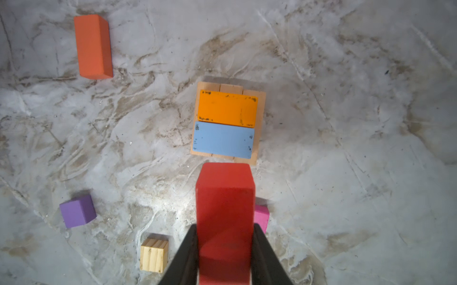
**For a vector drawn from the small tan cube at x=153, y=255 to the orange block at x=227, y=107 in image coordinates, does its horizontal component point right or left?**
right

**If something is placed just right of the blue block at x=222, y=139 in the picture, is it on the side of the blue block at x=222, y=139 that faces the small tan cube at x=153, y=255?**
no

